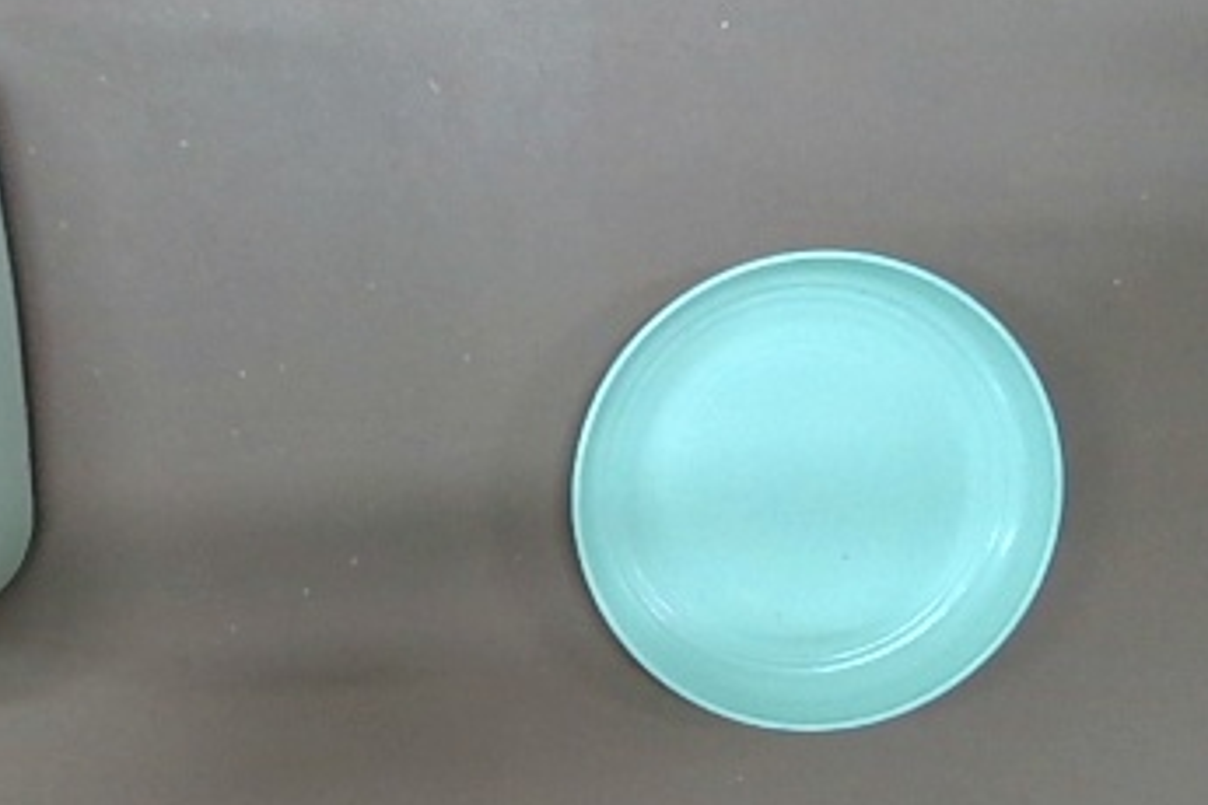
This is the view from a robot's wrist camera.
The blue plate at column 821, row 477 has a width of 0.200 m.
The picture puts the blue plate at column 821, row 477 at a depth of 0.566 m.
